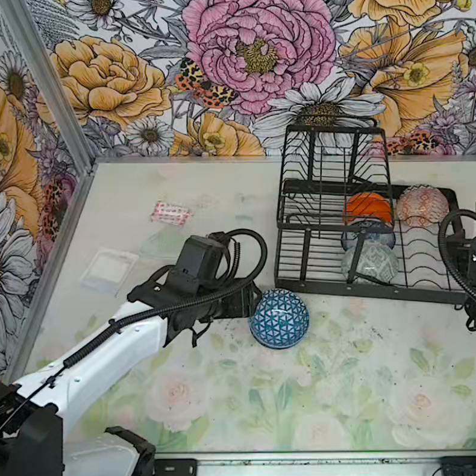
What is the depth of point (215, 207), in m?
1.142
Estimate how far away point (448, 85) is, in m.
1.102
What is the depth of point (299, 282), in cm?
92.9
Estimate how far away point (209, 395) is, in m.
0.850
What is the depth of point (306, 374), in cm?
87.8
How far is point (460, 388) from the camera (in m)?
0.859
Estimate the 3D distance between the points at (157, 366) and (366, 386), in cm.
40.0
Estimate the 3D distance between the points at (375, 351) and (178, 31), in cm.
78.9
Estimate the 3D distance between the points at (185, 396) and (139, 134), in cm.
68.8
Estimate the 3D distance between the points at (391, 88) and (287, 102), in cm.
25.7
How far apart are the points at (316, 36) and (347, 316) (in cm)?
60.8
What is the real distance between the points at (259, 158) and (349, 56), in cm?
37.9
